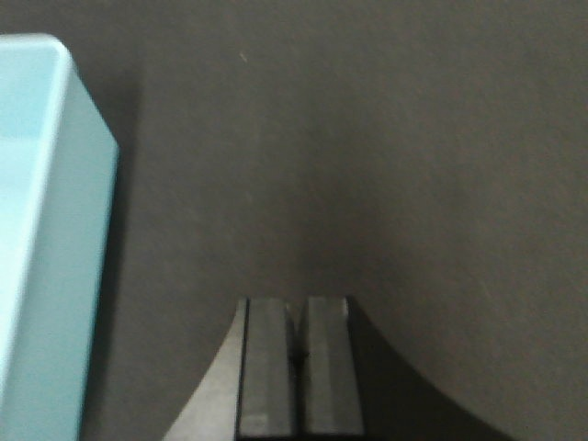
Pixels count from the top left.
Is it the spot at (309, 425) or the spot at (137, 261) that's farther from the camera?
the spot at (137, 261)
Please compute the straight-line distance between the spot at (218, 43) and the spot at (137, 261). (Unit: cm)
18.2 centimeters
From the camera, how far is the spot at (218, 43) (cm)?
36.4 centimeters
